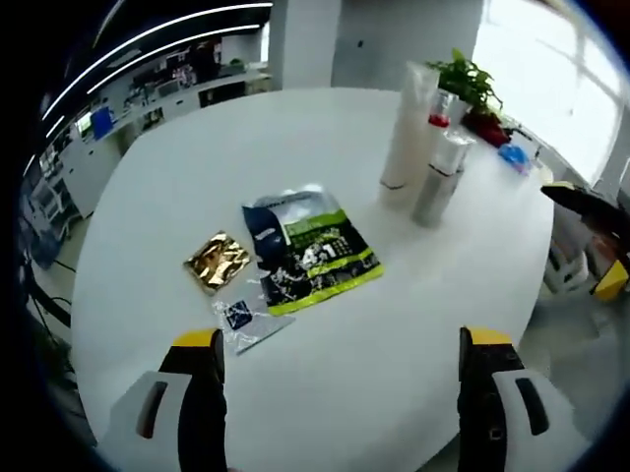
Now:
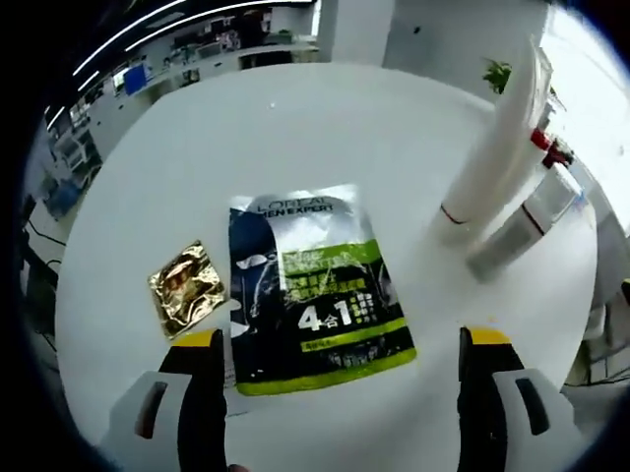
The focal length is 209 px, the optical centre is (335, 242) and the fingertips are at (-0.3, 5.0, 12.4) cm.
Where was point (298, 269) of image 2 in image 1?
[296, 232]
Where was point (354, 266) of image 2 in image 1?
[331, 225]
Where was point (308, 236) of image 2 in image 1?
[299, 214]
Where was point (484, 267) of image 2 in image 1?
[423, 215]
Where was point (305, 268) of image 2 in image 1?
[301, 231]
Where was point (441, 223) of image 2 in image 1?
[385, 193]
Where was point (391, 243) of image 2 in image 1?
[353, 210]
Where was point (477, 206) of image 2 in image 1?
[404, 173]
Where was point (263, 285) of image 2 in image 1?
[275, 244]
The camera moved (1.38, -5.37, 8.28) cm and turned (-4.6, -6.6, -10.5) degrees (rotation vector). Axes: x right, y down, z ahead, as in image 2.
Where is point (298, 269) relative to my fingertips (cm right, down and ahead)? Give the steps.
In image 1: (296, 232)
Lens distortion: small
Without the rotation = (296, 232) rotated by (4.6, 6.6, 10.5) degrees = (324, 211)
Parallax in y = 211 - 269 = -58 px
Pixels from centre = 211 - 242 = -31 px
Depth = (focal length · move down - pixels from centre · move ahead) / parallax = (209 · (-5.37) - (-31) · 8.28) / (-58) = (-1122.33 - (-256.68)) / (-58) = -865.65 / (-58) = 14.9 cm
Right of the camera = (x - centre x) · depth / focal length = (298 - 335) · 14.9 / 209 = -2.6 cm
Down from the camera = (y - centre y) · depth / focal length = (269 - 242) · 14.9 / 209 = 1.9 cm
From the fingertips = (right, down, depth) - fingertips = (-2.6, 1.9, 14.9) - (-0.3, 5.0, 12.4) = (-2.3, -3.1, 2.5) cm
Would the fingertips close on that exact spot? no
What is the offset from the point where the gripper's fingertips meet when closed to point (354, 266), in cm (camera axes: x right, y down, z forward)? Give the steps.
In image 1: (331, 225)
Lens distortion: small
Without the rotation = (331, 225) rotated by (4.6, 6.6, 10.5) degrees = (360, 210)
Parallax in y = 210 - 266 = -56 px
Pixels from centre = 210 - 242 = -32 px
Depth = (focal length · move down - pixels from centre · move ahead) / parallax = (209 · (-5.37) - (-32) · 8.28) / (-56) = (-1122.33 - (-264.96)) / (-56) = -857.37 / (-56) = 15.3 cm
Right of the camera = (x - centre x) · depth / focal length = (354 - 335) · 15.3 / 209 = 1.4 cm
Down from the camera = (y - centre y) · depth / focal length = (266 - 242) · 15.3 / 209 = 1.8 cm
From the fingertips = (right, down, depth) - fingertips = (1.4, 1.8, 15.3) - (-0.3, 5.0, 12.4) = (1.7, -3.2, 2.9) cm
Would the fingertips close on that exact spot? no
